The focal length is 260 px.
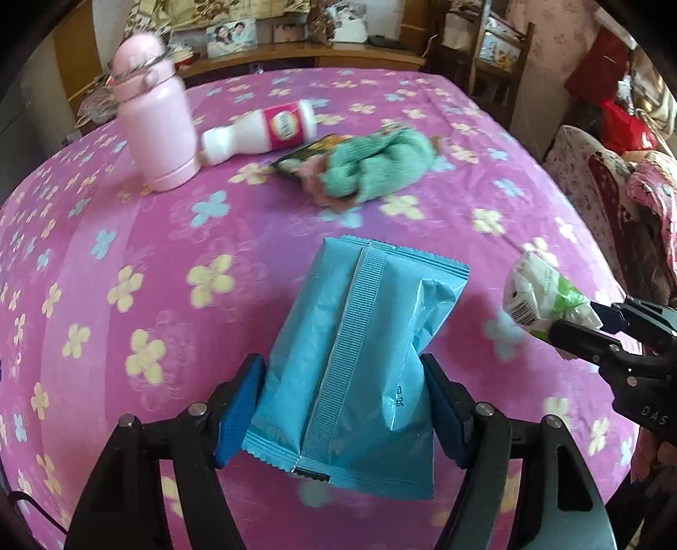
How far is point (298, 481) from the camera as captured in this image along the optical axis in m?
0.11

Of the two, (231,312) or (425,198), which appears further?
(425,198)

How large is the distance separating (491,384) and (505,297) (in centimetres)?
5.8

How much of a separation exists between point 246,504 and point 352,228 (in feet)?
0.66

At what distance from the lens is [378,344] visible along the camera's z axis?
9.5 cm

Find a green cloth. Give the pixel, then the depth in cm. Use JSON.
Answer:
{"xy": [376, 169], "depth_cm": 18.4}

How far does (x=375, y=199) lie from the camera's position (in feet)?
0.69

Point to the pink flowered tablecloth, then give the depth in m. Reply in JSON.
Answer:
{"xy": [127, 254], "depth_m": 0.173}

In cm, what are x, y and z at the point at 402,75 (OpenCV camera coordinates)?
(15.5, -51.9, 45.3)

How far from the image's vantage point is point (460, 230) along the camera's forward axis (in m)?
0.20

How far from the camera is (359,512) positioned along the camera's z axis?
104 mm

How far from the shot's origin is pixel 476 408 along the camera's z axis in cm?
7.1

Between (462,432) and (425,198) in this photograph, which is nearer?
(462,432)

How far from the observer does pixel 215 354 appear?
143 millimetres

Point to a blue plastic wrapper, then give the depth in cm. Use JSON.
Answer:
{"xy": [359, 360], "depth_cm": 9.4}

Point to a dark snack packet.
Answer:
(305, 157)

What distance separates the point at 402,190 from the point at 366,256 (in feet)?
0.46

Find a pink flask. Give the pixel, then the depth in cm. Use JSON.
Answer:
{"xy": [155, 114], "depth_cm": 13.9}

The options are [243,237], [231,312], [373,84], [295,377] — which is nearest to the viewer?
[295,377]

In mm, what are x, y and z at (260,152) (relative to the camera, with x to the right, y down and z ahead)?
(-78, -140, 229)

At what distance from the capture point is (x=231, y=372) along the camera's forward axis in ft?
0.46

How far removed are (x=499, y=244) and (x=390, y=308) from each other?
0.17 meters
